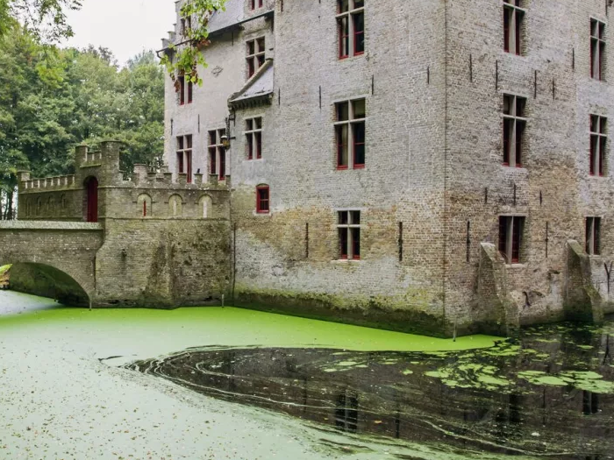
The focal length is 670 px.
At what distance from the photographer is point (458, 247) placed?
15.2 meters

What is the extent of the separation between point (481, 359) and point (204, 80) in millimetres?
14545

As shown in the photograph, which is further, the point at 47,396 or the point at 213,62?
the point at 213,62

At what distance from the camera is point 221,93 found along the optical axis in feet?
76.2

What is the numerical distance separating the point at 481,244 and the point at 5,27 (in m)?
11.5

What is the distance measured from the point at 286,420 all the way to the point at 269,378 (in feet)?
7.87

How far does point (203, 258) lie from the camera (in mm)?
19764

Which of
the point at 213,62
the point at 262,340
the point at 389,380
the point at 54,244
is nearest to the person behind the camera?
the point at 389,380

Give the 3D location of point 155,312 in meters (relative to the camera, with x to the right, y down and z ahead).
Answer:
(-4.18, 2.22, 18.03)

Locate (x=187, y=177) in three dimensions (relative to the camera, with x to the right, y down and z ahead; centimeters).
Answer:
(-375, -164, 2022)

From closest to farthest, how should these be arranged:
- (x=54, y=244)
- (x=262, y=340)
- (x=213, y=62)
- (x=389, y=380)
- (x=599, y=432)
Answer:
(x=599, y=432) → (x=389, y=380) → (x=262, y=340) → (x=54, y=244) → (x=213, y=62)

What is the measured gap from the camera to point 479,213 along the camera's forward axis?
15706 millimetres

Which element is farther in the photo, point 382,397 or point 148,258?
point 148,258

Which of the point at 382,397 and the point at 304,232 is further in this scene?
the point at 304,232

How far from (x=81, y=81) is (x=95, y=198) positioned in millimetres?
17517

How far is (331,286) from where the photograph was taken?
17.3m

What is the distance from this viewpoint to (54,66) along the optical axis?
13.5m

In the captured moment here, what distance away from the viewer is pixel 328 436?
27.6 feet

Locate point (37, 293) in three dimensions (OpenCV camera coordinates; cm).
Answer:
(-927, 219, 2211)

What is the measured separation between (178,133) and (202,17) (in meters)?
20.2

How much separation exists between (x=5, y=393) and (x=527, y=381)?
8151mm

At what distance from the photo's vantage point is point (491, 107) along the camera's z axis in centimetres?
1596

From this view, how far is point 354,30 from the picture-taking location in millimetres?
16838
